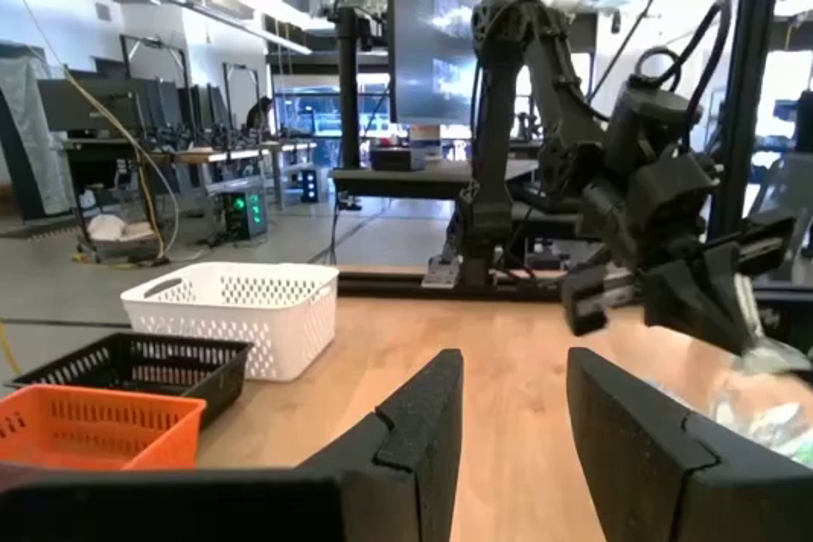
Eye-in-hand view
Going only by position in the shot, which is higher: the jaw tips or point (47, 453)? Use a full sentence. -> In the shot, the jaw tips appear higher than point (47, 453).
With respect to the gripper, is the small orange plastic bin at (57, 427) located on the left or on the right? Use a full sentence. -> From the hand's current position, the small orange plastic bin at (57, 427) is to the left.
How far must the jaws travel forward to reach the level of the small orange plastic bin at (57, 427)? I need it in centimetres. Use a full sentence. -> Counting only the direction the gripper points, the small orange plastic bin at (57, 427) is ahead of the jaw tips by 22.4 centimetres.
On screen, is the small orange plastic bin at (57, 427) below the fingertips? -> Yes.
